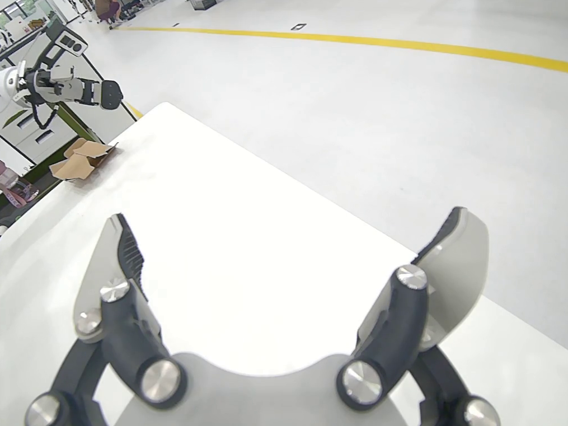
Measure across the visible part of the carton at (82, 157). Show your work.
Real size ≈ 12.5 cm
Edge pixels: (60, 179), (97, 143)
Apparent size = sqrt((97 - 60)^2 + (179 - 143)^2) = 52 px
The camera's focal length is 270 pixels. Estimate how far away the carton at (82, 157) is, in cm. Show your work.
Distance from the camera = focal length * real size / apparent size = 270 * 12.5 / 52 = 64.9 cm
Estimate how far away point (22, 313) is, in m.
0.462
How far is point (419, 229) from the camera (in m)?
0.935
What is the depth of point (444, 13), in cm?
175.6
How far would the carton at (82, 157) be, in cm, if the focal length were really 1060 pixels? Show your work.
Distance from the camera = focal length * real size / apparent size = 1060 * 12.5 / 52 = 254.8 cm
